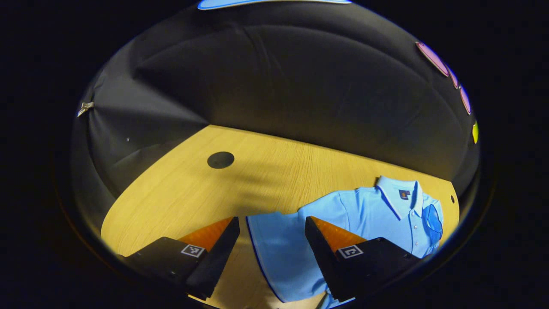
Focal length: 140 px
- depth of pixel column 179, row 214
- about 13.4 centimetres
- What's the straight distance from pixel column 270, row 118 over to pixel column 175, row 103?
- about 25.3 centimetres
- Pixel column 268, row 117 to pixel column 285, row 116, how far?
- about 3.6 centimetres
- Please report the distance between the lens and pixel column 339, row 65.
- about 14.3 centimetres
